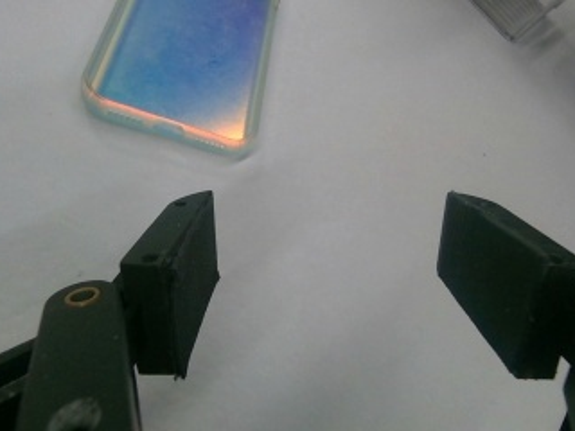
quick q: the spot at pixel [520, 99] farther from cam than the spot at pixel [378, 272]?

Yes

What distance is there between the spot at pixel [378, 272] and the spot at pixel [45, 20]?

Around 0.185m

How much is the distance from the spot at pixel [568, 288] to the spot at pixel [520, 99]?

Around 0.267m

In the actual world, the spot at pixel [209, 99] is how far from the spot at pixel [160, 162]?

Around 0.042m

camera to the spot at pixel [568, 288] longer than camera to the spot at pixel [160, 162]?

No

